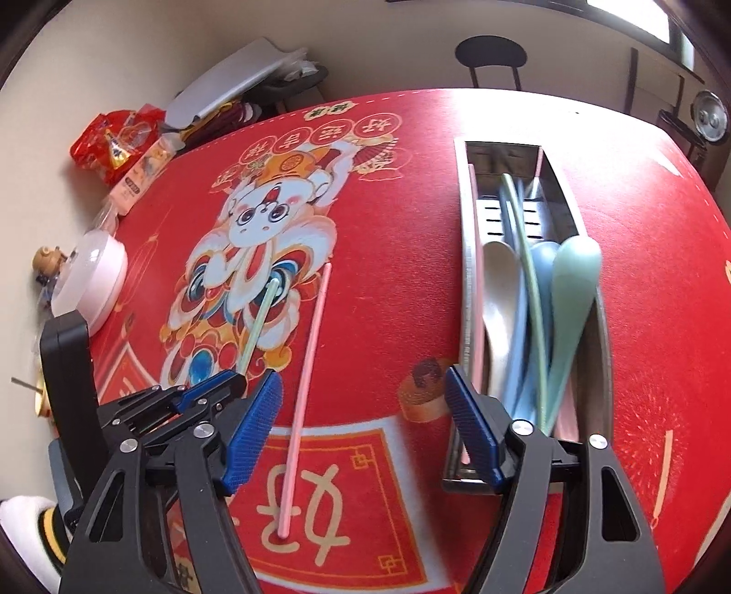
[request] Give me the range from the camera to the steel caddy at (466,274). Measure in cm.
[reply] about 16.2 cm
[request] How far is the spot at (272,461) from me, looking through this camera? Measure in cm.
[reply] about 18.1 cm
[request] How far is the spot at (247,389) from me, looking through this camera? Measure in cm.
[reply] about 21.5 cm
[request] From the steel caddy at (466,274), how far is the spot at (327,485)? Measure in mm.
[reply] about 166 mm
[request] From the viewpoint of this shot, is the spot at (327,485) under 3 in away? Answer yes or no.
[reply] no
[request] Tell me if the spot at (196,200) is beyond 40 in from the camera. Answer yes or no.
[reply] no
